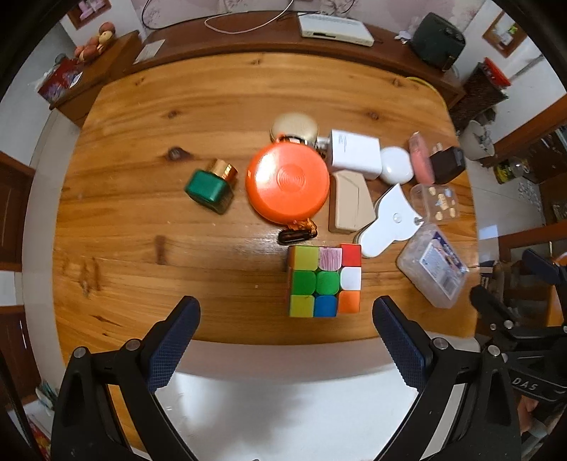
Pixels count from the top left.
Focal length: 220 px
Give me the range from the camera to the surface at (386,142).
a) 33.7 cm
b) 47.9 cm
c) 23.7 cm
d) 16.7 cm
c) 23.7 cm
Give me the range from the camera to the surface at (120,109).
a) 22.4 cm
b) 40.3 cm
a) 22.4 cm
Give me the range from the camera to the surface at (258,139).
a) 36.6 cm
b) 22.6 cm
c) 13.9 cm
b) 22.6 cm
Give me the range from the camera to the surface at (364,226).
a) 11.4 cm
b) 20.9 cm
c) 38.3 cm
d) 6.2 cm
b) 20.9 cm
